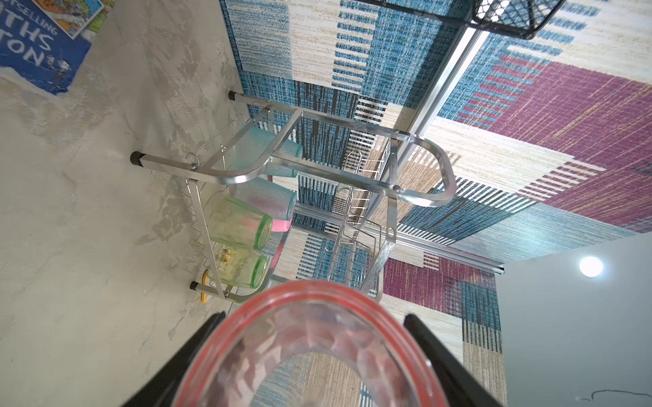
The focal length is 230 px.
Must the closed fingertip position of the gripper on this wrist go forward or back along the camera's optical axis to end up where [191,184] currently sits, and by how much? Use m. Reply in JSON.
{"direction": "forward", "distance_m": 0.186}

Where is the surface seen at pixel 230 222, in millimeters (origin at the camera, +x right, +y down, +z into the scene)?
(-138, 40, 381)

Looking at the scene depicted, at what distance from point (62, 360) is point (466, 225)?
2.963 feet

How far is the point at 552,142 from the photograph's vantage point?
16.35 inches

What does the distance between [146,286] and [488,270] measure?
109.1 centimetres

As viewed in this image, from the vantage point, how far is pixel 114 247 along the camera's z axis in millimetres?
288

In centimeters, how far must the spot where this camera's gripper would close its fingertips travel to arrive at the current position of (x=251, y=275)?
36.5

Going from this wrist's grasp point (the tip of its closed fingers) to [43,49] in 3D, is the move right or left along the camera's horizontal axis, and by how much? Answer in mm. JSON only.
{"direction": "left", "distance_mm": 185}

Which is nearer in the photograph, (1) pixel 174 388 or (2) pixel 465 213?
(1) pixel 174 388

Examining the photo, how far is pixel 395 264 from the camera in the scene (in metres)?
0.894

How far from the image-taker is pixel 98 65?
0.722 feet

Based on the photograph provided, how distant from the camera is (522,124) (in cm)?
40.7

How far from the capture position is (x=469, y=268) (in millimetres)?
891

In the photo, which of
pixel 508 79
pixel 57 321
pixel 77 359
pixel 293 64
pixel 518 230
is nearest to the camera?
pixel 57 321

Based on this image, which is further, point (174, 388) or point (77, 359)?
point (77, 359)

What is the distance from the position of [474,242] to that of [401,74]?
65.9 cm

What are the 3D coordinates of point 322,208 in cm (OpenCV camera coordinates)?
(3.9, 4.7, 96.5)

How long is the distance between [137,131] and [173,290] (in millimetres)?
291

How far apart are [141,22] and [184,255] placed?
0.344 m

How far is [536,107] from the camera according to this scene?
1.240 ft

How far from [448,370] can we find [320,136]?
582 mm

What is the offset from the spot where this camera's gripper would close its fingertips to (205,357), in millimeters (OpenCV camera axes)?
(-30, -8, -29)

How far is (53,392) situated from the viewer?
0.259 metres

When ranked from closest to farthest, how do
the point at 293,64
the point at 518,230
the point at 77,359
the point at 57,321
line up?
the point at 57,321, the point at 77,359, the point at 293,64, the point at 518,230

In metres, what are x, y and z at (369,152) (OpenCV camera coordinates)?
(0.151, -0.110, 0.605)

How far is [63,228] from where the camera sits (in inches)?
8.90
